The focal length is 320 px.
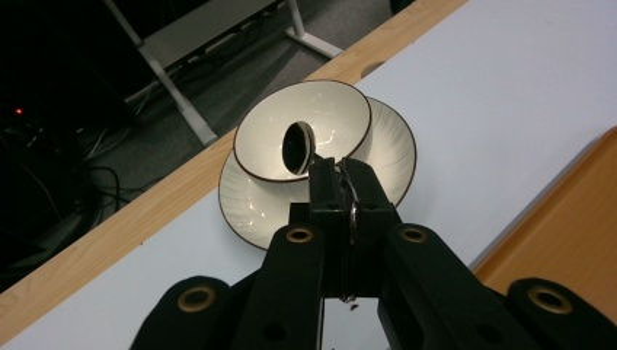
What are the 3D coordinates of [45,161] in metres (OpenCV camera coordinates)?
(-1.001, -0.054, 1.192)

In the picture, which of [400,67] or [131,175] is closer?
[400,67]

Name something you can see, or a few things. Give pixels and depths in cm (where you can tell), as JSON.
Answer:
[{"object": "bowl", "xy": [328, 120], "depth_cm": 29.1}, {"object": "metal spoon", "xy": [297, 146]}, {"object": "saucer", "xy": [249, 204], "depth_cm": 29.4}]

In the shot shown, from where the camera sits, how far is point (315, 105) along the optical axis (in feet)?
0.954

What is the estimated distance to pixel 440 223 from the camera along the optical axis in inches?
9.78

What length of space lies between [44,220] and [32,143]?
0.319 m

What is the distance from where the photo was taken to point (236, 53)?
1934mm

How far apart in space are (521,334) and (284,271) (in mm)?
41

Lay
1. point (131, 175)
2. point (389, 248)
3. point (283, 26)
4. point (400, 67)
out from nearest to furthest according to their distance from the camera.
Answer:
1. point (389, 248)
2. point (400, 67)
3. point (131, 175)
4. point (283, 26)

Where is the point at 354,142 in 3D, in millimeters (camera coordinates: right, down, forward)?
(39, -28, 271)

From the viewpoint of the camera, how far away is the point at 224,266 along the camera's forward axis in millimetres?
279

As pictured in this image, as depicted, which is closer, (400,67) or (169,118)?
(400,67)

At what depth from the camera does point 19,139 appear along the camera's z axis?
3.957 feet

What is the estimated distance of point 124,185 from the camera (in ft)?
4.736

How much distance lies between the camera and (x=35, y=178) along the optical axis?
1113 mm

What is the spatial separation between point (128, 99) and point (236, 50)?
704 mm

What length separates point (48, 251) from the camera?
3.933 ft

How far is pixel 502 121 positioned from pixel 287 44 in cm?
172.6
